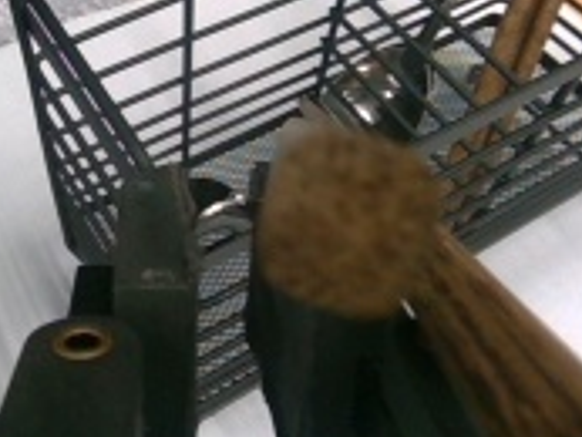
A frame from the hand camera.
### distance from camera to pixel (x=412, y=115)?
Somewhere near 10.1 in.

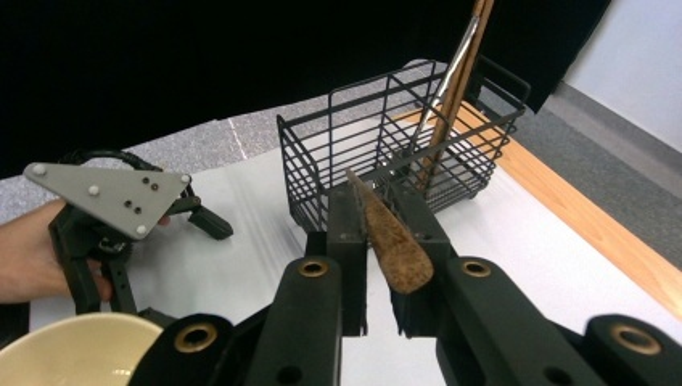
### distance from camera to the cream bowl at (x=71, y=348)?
Somewhere near 8.0 in.

